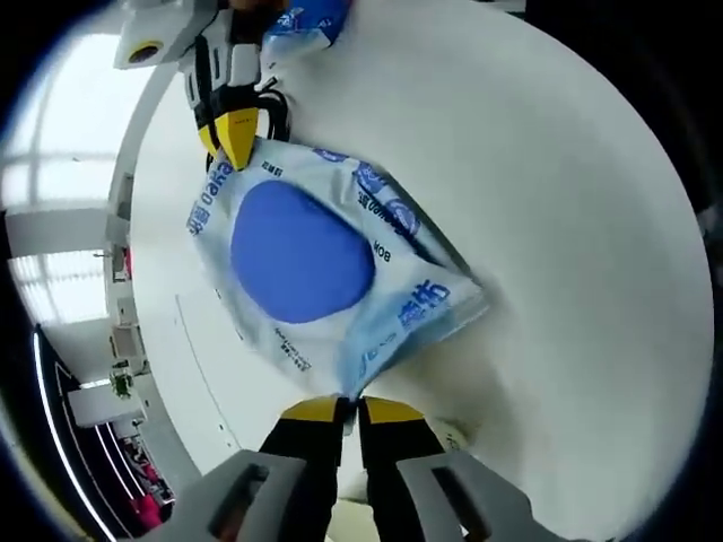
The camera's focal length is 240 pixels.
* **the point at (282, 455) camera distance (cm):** 6
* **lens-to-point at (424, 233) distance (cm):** 11
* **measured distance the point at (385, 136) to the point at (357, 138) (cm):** 2
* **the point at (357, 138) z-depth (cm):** 14
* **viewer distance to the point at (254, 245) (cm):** 15
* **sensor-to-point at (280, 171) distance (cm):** 15
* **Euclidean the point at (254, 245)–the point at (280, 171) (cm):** 5
